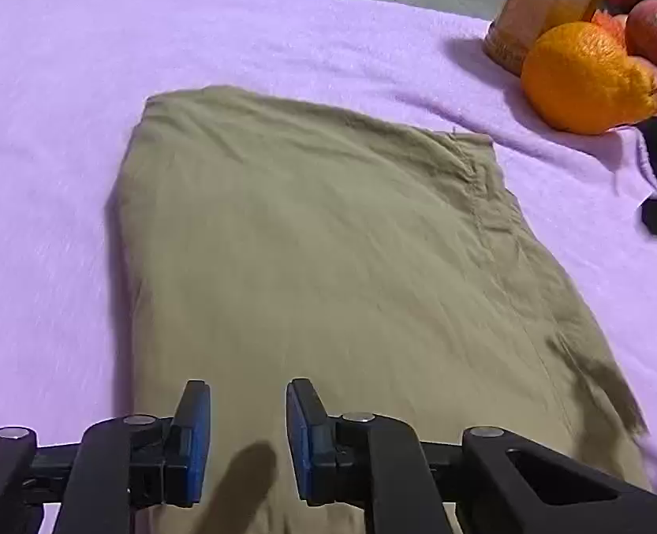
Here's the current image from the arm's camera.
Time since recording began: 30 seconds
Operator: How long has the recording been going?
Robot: 30 seconds
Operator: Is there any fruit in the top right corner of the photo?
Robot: Yes, there is.
Operator: What's the range from the camera to point (547, 284)? (in centimetres) A rough figure will do.
Robot: 29 centimetres, roughly.
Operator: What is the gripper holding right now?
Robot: Nothing; its jaws are open.
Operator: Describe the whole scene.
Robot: A folded olive-green piece of fabric lies on a light purple cloth. An orange and some reddish round items sit beside a tan container in the top right corner. Two black gripper fingers with blue inner pads reach in from the bottom.
Operator: the depth at the orange located at (584, 77)? (in centimetres) A rough figure will do.
Robot: It's roughly 43 centimetres from the lens.
Operator: What is the depth value of the folded garment located at (319, 267)? (in centimetres) A rough figure will do.
Robot: Approximately 25 centimetres.
